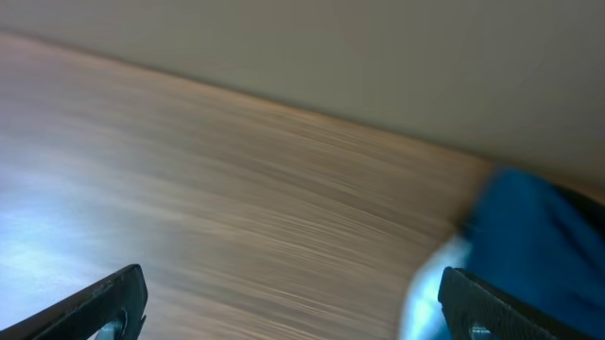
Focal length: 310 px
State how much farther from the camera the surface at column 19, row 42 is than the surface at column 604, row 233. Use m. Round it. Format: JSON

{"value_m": 0.06}

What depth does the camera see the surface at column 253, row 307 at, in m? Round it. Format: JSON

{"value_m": 0.26}

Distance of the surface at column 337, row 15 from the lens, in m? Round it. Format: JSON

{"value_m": 0.27}

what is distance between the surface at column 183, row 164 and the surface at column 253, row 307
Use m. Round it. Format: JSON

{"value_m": 0.16}

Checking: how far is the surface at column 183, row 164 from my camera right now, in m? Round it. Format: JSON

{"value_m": 0.32}

